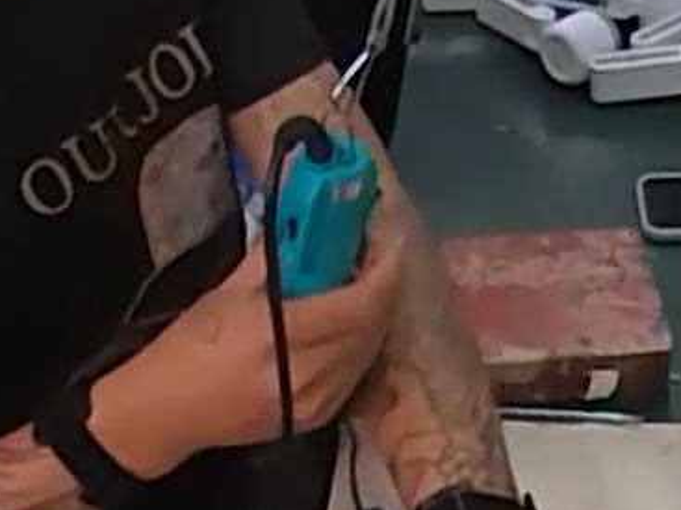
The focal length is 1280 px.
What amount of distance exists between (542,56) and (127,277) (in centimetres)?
52.5

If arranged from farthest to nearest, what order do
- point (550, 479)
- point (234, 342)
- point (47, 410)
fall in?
point (550, 479), point (47, 410), point (234, 342)

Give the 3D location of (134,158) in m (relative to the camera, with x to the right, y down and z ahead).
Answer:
(-0.114, -0.054, 0.727)

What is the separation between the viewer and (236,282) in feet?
2.013

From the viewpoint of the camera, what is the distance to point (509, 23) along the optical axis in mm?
1126

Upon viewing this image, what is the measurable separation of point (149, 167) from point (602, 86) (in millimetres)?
470

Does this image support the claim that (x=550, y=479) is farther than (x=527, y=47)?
No

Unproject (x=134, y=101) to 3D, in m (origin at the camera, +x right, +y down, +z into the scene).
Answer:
(-0.112, -0.085, 0.713)

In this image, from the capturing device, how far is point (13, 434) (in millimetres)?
669

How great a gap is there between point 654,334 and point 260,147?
27.7 centimetres

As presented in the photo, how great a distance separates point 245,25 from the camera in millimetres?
743

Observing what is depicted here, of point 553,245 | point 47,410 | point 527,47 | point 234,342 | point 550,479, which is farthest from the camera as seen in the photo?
point 527,47

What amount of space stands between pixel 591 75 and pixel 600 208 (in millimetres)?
129

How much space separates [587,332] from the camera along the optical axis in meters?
0.817

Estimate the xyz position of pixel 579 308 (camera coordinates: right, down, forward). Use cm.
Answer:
(15.8, 3.6, 83.2)

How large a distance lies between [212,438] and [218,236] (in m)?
0.181

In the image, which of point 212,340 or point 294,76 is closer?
point 212,340

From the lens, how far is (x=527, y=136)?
1082 mm

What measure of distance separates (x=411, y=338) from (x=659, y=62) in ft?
1.590

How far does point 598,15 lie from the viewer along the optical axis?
1075mm

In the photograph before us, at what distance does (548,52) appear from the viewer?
42.70 inches

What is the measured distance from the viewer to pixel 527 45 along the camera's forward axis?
1.109 metres
